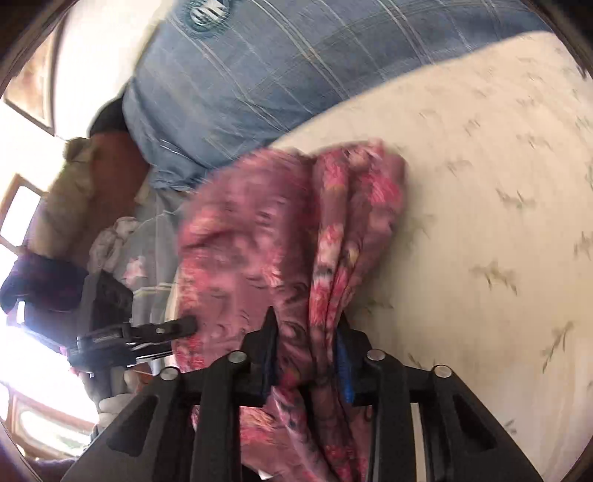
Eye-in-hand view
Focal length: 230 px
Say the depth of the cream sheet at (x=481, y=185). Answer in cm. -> 9 centimeters
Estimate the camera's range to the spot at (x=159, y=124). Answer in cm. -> 45 centimeters
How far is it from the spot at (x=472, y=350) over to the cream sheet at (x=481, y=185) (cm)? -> 9 centimeters
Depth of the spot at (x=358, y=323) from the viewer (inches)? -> 4 inches
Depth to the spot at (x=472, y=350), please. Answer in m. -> 0.07 meters
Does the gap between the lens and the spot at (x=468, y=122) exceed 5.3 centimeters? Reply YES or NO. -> YES
